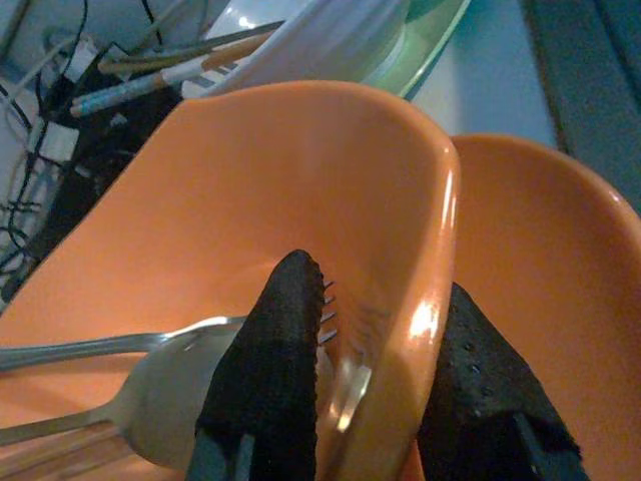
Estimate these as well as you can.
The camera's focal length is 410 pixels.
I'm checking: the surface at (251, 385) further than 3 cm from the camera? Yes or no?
yes
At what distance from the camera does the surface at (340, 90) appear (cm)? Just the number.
11
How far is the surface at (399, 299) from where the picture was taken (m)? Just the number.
0.07
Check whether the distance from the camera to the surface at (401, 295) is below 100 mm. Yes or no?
yes
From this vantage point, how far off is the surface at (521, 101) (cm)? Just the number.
15
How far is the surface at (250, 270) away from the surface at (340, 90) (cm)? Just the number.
9
